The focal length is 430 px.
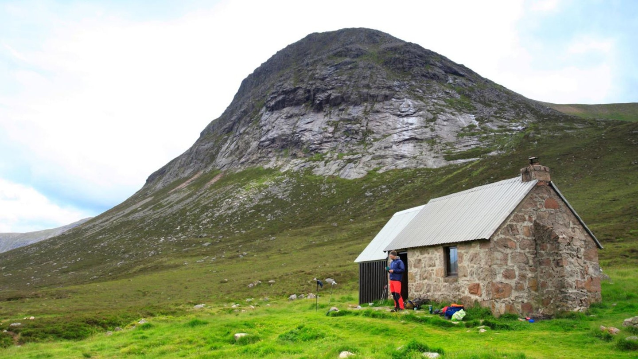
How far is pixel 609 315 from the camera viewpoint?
16.6m

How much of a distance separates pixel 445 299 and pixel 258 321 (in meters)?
8.68

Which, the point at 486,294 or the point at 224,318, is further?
the point at 224,318

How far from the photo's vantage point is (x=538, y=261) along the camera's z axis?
720 inches

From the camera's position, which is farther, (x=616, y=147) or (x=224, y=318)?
(x=616, y=147)

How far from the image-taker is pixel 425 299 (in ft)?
68.1

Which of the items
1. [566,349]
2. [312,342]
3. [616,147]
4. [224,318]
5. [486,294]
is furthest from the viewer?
[616,147]

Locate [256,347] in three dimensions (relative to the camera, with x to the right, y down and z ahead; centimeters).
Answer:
(-211, 569, 1448)

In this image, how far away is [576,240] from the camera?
18969mm

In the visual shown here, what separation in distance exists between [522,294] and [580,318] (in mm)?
2134

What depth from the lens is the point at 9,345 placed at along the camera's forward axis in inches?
877

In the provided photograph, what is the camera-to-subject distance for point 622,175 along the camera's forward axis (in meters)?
65.9

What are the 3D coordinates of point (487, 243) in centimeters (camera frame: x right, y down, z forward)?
(698, 264, 1772)

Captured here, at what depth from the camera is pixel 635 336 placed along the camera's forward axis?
12023 millimetres

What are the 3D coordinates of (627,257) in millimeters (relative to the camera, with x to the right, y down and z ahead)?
(22779, 5748, 31547)

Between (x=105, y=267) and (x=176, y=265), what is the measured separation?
19.6m

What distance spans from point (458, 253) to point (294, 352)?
9.46 m

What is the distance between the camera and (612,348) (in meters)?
11.7

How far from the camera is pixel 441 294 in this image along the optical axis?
65.3 feet

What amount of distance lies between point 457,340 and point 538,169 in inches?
389

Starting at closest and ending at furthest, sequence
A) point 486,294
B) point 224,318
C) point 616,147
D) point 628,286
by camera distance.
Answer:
point 486,294
point 628,286
point 224,318
point 616,147

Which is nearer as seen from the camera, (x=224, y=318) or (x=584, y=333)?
(x=584, y=333)

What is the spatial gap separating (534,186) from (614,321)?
20.5ft
